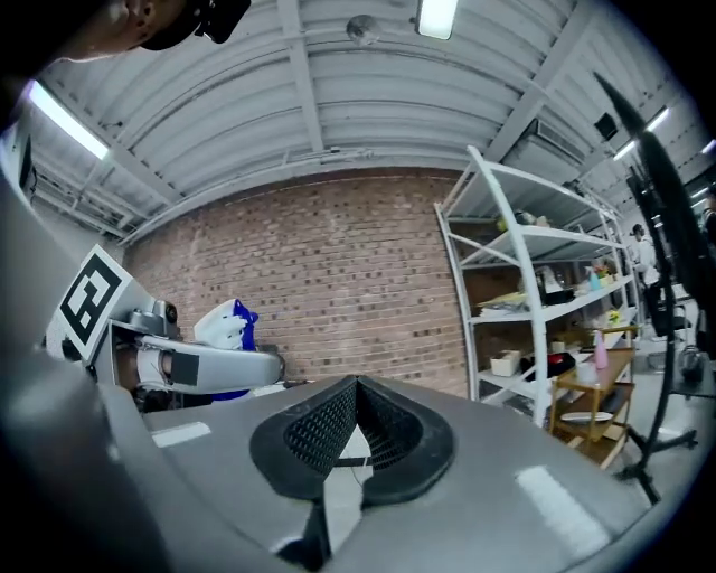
camera depth of the spot at [429, 176] (metres) = 1.36
camera-nearest of the spot at [459, 319] and the spot at [331, 142] = spot at [459, 319]
range to the spot at [406, 269] (metres) = 1.19
estimated depth of the spot at [420, 155] (metres) = 1.23
point-to-point distance the spot at [406, 269]–the spot at [260, 232] (metres) = 1.21
the spot at [260, 232] depth value (metres) = 1.25
